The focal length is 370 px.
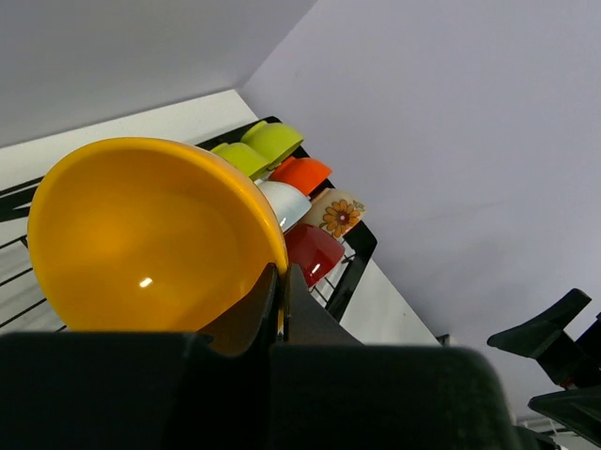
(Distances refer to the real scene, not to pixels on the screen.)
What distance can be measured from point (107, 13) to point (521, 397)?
3.416 ft

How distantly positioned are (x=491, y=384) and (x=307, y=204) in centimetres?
40.8

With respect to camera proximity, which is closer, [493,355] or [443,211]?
[443,211]

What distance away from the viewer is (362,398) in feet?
0.098

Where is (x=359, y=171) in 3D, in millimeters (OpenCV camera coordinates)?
(120, -113, 736)

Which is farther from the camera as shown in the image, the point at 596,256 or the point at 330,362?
the point at 596,256

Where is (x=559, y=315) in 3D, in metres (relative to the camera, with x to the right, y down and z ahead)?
(0.300, 0.102, 0.419)

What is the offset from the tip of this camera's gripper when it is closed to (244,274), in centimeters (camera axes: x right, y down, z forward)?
(-2.1, 0.5, 3.2)

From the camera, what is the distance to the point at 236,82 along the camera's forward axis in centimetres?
69.8

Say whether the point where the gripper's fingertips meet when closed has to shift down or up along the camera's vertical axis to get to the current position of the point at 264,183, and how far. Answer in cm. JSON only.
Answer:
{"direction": "up", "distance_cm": 7.0}

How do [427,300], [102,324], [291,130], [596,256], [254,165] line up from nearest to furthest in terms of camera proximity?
[102,324], [254,165], [291,130], [596,256], [427,300]

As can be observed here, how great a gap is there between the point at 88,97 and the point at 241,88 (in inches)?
15.87

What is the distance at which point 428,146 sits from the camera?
26.21 inches

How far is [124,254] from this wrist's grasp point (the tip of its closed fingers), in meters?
0.084

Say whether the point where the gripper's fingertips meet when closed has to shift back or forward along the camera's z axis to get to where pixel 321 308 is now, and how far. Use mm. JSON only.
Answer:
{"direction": "back", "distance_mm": 53}

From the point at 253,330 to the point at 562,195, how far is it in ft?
2.344

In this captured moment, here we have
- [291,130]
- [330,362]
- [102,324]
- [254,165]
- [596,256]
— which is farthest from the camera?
[596,256]

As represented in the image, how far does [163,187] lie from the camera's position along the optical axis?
0.550 feet

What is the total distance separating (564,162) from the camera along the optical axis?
1.961 ft

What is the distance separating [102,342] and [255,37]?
61.9 centimetres

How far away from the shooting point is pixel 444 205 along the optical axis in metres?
0.705

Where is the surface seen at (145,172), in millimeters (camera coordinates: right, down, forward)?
(-66, -23, 157)

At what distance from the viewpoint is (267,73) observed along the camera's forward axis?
0.715 m

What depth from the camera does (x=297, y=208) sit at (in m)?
0.422

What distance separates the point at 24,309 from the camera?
29.3cm

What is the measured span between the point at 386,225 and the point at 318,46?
371 millimetres

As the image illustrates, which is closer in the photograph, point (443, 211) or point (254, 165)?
point (254, 165)
